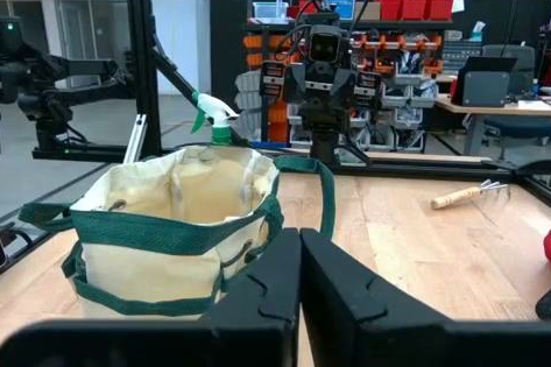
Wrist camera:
how far away is the bag seen at (x=160, y=193) from the camera in this shot
I need it in inches. 14.4 inches
How much lateral travel brings the tool tip in line with the bag seen at (x=160, y=193)? I need it in inches. 4.3 inches to the left
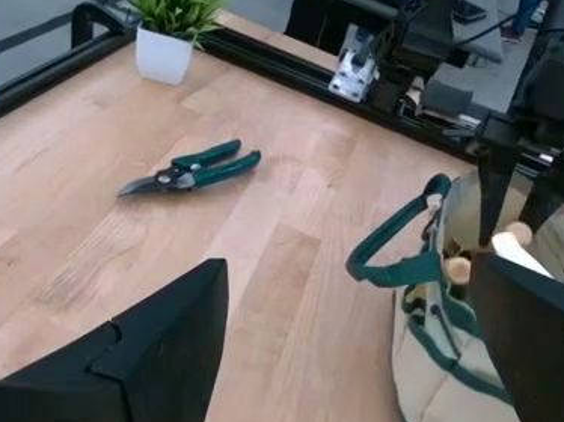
how far away is the bag seen at (x=457, y=413) from the camera in this shot
I need it in inches. 12.7 inches
How much lateral travel brings the tool tip in line with the bag seen at (x=457, y=413)? I need it in inches. 3.7 inches to the right
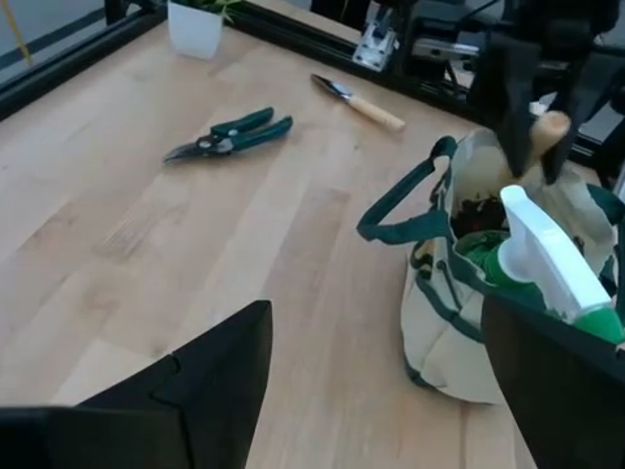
how far away is the bag seen at (x=477, y=156) from the camera in this shot
I need it in inches. 12.5 inches
How much lateral travel brings the tool tip in line with the bag seen at (x=477, y=156)? I need it in inches. 3.8 inches to the right
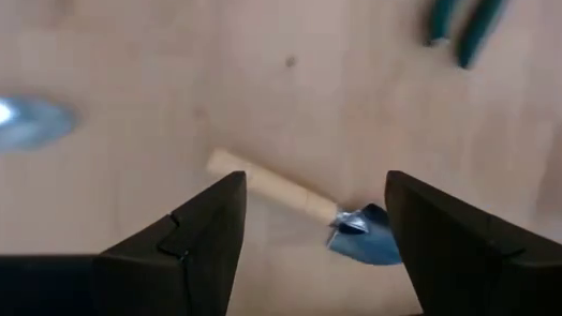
how far away is the pale wooden tool handle seen at (x=270, y=185) from the camera in this shot
I need it in inches. 9.2 inches
How much lateral travel brings the tool tip in line with the pale wooden tool handle seen at (x=270, y=185)? I need it in inches. 0.7 inches to the left
